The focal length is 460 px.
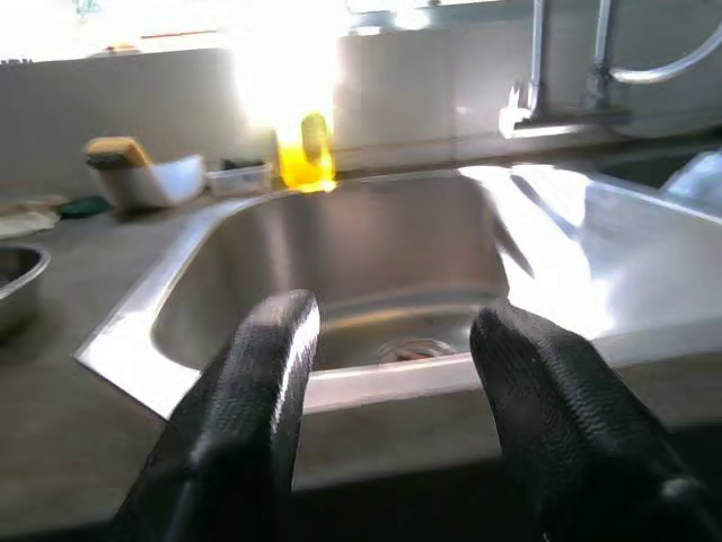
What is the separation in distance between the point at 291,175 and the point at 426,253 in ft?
0.709

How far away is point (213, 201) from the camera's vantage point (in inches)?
22.62

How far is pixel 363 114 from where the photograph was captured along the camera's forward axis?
25.56 inches

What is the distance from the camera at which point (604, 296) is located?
0.505m

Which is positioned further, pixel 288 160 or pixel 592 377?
pixel 288 160

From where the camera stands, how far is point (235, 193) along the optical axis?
1.928 feet

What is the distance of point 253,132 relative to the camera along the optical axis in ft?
2.101

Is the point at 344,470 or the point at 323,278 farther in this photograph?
the point at 323,278

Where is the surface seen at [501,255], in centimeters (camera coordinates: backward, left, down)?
(-63.9, -18.7, -2.2)

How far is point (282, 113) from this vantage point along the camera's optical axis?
58.8 centimetres

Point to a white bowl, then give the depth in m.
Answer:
(158, 180), 0.537 m

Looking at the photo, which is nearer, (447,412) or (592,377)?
(592,377)

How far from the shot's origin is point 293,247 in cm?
59.8

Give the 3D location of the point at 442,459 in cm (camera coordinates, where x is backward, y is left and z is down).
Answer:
(-15.1, -2.5, 6.2)

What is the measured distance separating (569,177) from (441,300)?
23.4 centimetres

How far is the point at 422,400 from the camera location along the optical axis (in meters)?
0.178

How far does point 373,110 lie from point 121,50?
0.350 m
